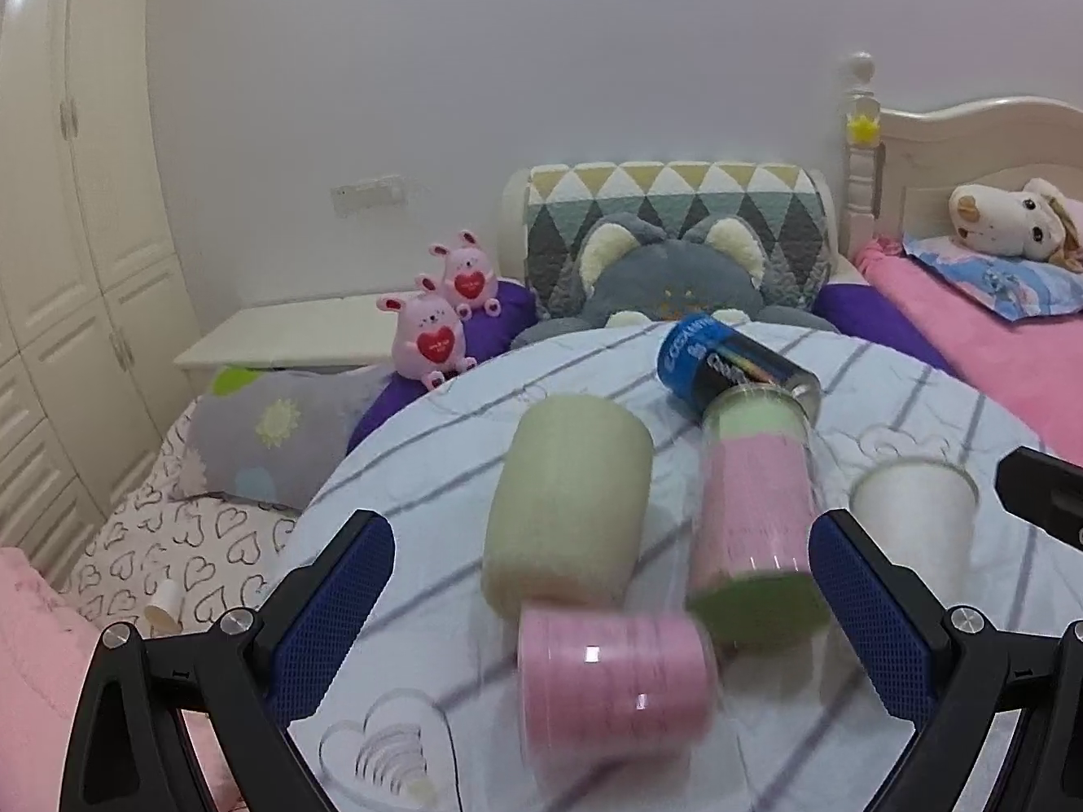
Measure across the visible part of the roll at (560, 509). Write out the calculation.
Actual size ≈ 6.9 cm
Endpoints: (493, 498), (642, 523)
Apparent size = √((642 - 493)² + (523 - 498)²) = 151 px
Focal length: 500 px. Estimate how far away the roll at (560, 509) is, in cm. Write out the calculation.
Distance = focal length × actual size / apparent size = 500 × 6.9 / 151 = 22.8 cm
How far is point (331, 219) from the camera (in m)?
1.259
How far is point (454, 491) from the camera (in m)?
0.300
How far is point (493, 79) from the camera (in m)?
1.048
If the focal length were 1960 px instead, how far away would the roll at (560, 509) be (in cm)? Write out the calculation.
Distance = focal length × actual size / apparent size = 1960 × 6.9 / 151 = 89.6 cm
